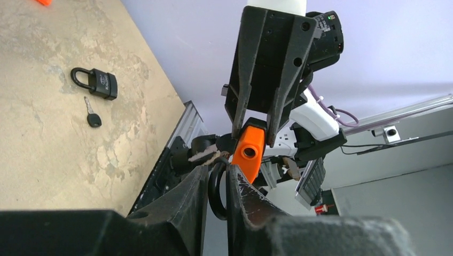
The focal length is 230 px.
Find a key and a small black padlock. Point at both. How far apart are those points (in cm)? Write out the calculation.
Key: at (93, 118), depth: about 43.9 cm
Small black padlock: at (102, 85), depth: about 45.8 cm
Difference across the image: about 6.8 cm
Depth difference = 45.8 - 43.9 = 1.9 cm
Distance = sqrt(difference across the image^2 + depth difference^2) = sqrt(6.8^2 + 1.9^2) = 7.1 cm
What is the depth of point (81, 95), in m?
0.435
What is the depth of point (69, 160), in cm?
37.6
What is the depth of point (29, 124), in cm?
33.8
